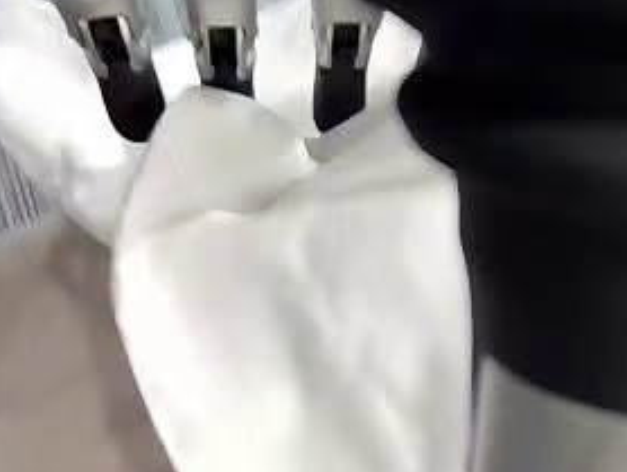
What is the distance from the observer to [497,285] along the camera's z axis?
0.064 metres

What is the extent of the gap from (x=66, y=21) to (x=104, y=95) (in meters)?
0.022

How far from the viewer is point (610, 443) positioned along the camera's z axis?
0.212ft

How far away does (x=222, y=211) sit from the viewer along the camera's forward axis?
0.167m

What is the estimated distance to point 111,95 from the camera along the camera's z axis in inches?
5.86

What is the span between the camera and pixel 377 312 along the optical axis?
0.546 feet

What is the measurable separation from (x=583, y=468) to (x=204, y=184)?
0.116 meters

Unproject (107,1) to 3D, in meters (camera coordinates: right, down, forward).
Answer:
(-0.039, -0.045, 0.128)

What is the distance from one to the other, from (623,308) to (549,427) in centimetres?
1.5

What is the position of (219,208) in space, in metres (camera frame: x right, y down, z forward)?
(-0.023, -0.007, 0.167)

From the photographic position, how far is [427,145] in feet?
0.204

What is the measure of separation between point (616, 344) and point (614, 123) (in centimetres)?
1.9

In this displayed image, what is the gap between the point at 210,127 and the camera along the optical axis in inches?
6.30

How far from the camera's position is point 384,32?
16.5 centimetres

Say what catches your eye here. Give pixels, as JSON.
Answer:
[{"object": "beige bed skirt", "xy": [39, 412]}, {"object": "white sheet", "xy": [265, 344]}]
